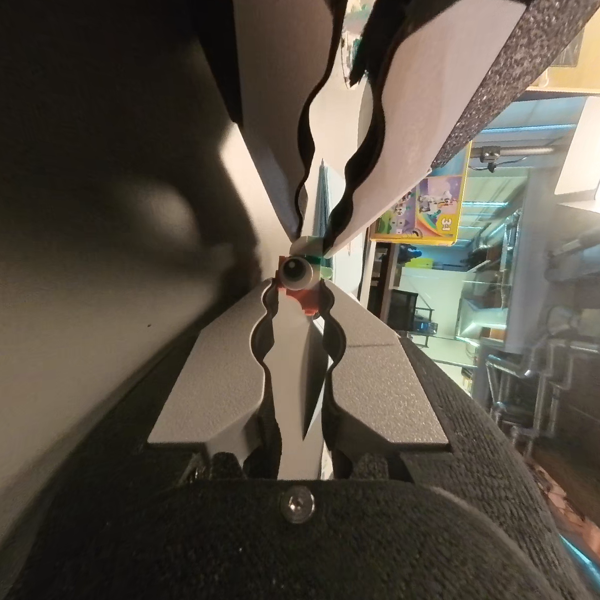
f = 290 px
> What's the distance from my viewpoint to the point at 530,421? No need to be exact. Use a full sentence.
From the viewpoint of this photo, the point at 530,421 is 175 inches away.
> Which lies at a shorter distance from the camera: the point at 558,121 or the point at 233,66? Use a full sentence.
Of the point at 233,66 and the point at 558,121, the one nearer the lens is the point at 233,66.
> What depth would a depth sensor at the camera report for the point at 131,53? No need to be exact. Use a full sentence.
Judging by eye, the point at 131,53 is 3 inches from the camera.
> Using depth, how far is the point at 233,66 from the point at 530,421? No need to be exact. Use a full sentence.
The vector from the point at 233,66 to the point at 530,421 has a length of 237 inches.
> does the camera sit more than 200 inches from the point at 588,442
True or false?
false
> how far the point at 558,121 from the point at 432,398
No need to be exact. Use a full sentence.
The actual distance between the point at 558,121 and the point at 432,398 is close to 234 inches.
